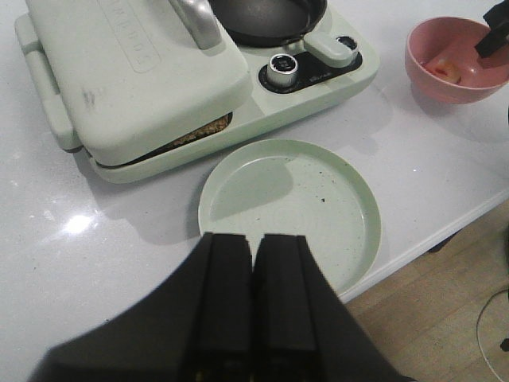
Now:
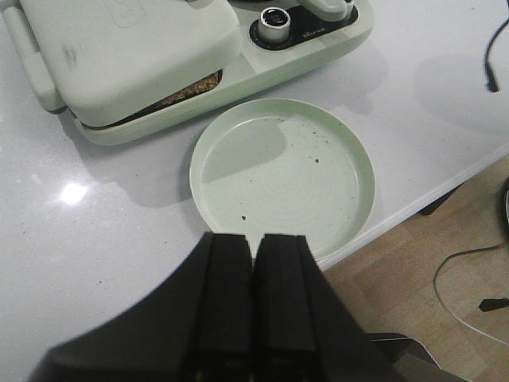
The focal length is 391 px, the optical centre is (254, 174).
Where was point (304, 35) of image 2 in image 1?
[310, 79]
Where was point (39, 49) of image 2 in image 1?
[59, 92]
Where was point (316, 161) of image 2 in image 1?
[323, 200]
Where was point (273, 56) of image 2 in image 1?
[281, 99]
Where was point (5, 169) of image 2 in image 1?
[19, 205]
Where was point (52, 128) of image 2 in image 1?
[66, 166]
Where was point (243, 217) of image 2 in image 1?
hidden
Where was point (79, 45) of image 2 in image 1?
[98, 89]
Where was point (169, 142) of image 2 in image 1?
[178, 179]
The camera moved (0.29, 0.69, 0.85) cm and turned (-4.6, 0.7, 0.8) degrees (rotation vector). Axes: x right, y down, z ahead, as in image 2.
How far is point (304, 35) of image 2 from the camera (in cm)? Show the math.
Same point in image 1: (310, 79)
Lens distortion: small
Corrected for the turn = (310, 79) rotated by (4.6, -0.7, -0.8) degrees = (305, 44)
Parallax in y = 44 - 35 = 9 px, too small to triangulate
Estimated depth ≈ 42.2 cm
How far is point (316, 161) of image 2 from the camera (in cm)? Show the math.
Same point in image 1: (323, 200)
Lens distortion: small
Corrected for the turn = (323, 200) rotated by (4.6, -0.7, -0.8) degrees = (318, 168)
Parallax in y = 168 - 161 = 7 px, too small to triangulate
Estimated depth ≈ 41.6 cm
